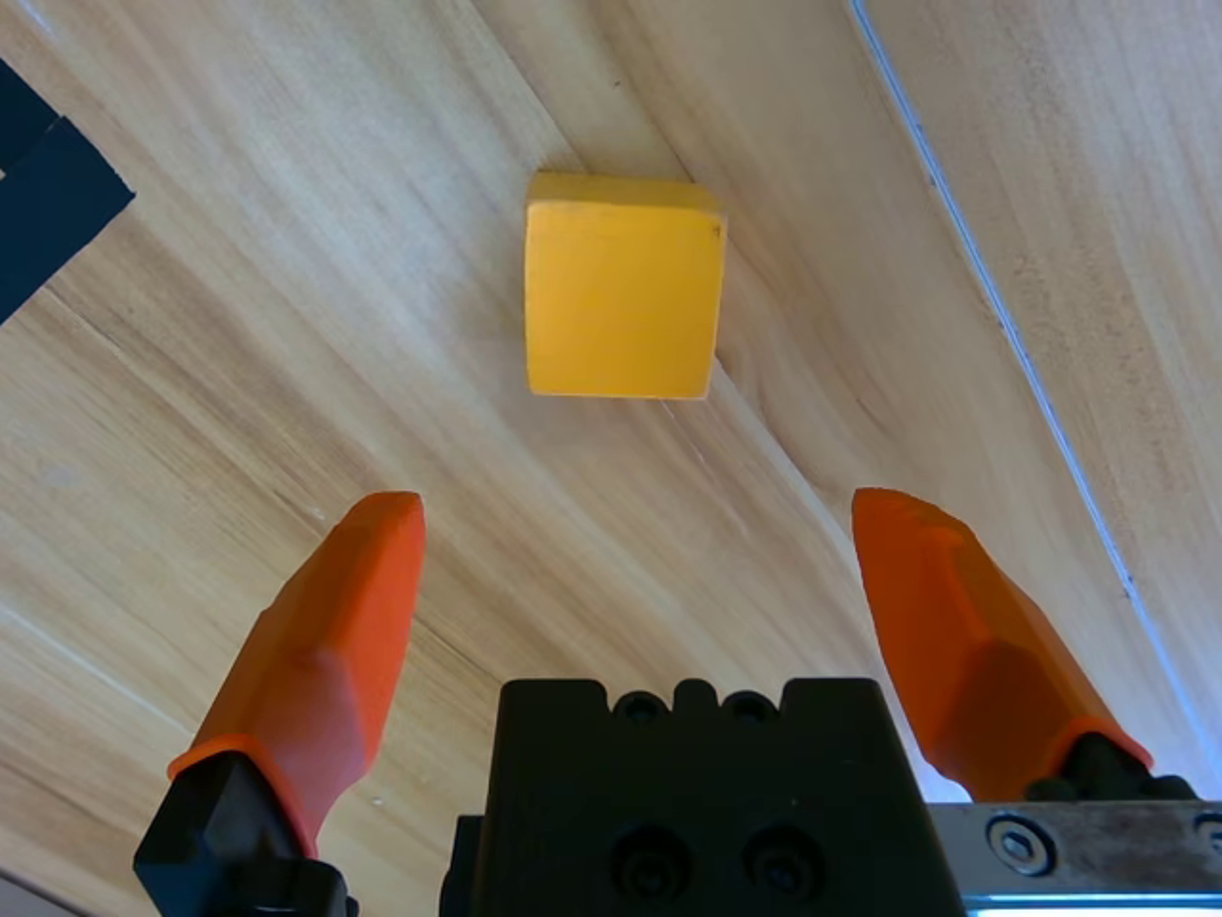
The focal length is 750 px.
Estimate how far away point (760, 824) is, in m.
0.07
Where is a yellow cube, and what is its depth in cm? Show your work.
Position in the image: (625, 285)
Edges: (524, 281), (720, 296)
Size in pixels = √((720 − 524)² + (296 − 281)²) = 197 px
Physical size ≈ 3.8 cm
Distance from the camera = focal length × physical size / size in pixels = 750 × 3.8 / 197 = 14.5 cm
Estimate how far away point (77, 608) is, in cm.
22.7
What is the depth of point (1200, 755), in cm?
28.4
